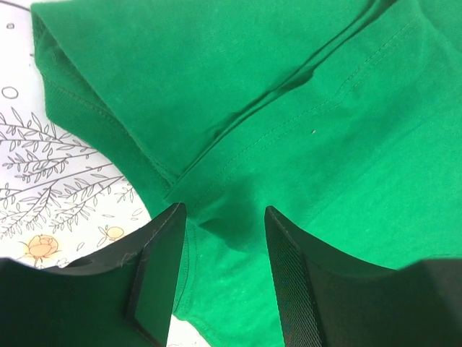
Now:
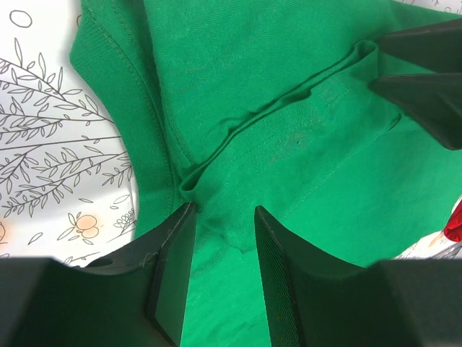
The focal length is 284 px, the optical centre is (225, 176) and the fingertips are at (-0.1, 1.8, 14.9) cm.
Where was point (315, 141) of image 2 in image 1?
[340, 125]
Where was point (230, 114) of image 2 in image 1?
[211, 121]
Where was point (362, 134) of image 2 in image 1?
[414, 105]
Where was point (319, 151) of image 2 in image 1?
[347, 137]
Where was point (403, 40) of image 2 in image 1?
out of view
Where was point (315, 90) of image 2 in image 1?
[319, 70]
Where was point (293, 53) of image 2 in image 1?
[272, 39]
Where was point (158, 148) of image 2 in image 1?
[150, 167]
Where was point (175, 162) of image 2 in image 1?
[164, 178]
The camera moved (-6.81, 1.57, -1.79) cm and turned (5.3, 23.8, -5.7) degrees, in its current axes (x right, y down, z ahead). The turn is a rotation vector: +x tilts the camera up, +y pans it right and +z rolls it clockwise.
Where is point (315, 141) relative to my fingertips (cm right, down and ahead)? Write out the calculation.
Same point in image 1: (340, 125)
Lens distortion: small
Corrected for the turn = (340, 125) rotated by (-5.3, -23.8, 5.7) degrees = (219, 160)
Disparity in x = 219 - 315 = -96 px
Pixels from centre = 219 - 225 = -6 px
Depth = (focal length × move right - pixels from centre × move ahead) / disparity = (284 × (-6.81) - (-6) × (-1.79)) / (-96) = (-1934.04 - 10.74) / (-96) = -1944.78 / (-96) = 20.3 cm
Right of the camera = (x - centre x) × depth / focal length = (315 - 225) × 20.3 / 284 = 6.4 cm
Down from the camera = (y - centre y) × depth / focal length = (141 - 176) × 20.3 / 284 = -2.5 cm
Offset = (right, down, depth) - fingertips = (6.4, -2.5, 20.3) - (-0.1, 1.8, 14.9) = (6.5, -4.3, 5.4) cm
Would closing now pinch that exact spot? no
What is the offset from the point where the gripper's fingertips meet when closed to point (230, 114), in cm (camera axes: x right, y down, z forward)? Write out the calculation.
Same point in image 1: (211, 121)
Lens distortion: small
Corrected for the turn = (211, 121) rotated by (-5.3, -23.8, 5.7) degrees = (89, 136)
Disparity in x = 89 - 230 = -141 px
Pixels from centre = 89 - 225 = -136 px
Depth = (focal length × move right - pixels from centre × move ahead) / disparity = (284 × (-6.81) - (-136) × (-1.79)) / (-141) = (-1934.04 - 243.44) / (-141) = -2177.48 / (-141) = 15.4 cm
Right of the camera = (x - centre x) × depth / focal length = (230 - 225) × 15.4 / 284 = 0.3 cm
Down from the camera = (y - centre y) × depth / focal length = (114 - 176) × 15.4 / 284 = -3.4 cm
Offset = (right, down, depth) - fingertips = (0.3, -3.4, 15.4) - (-0.1, 1.8, 14.9) = (0.4, -5.2, 0.5) cm
Would closing now pinch that exact spot? no
